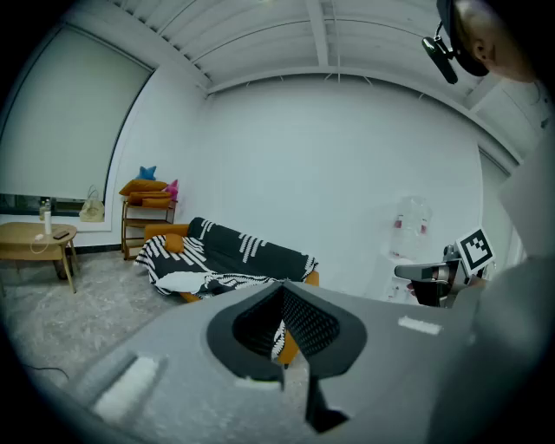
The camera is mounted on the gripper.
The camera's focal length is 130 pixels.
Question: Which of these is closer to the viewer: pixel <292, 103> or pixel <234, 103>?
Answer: pixel <292, 103>

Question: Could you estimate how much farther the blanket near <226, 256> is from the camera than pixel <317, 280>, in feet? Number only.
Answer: 1.0

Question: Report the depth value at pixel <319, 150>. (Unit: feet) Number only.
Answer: 3.7

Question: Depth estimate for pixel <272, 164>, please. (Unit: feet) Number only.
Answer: 4.2

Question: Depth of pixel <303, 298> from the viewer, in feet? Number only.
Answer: 0.3

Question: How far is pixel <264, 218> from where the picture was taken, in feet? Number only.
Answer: 4.2

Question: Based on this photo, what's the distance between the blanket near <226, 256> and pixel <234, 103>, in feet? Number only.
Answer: 6.8

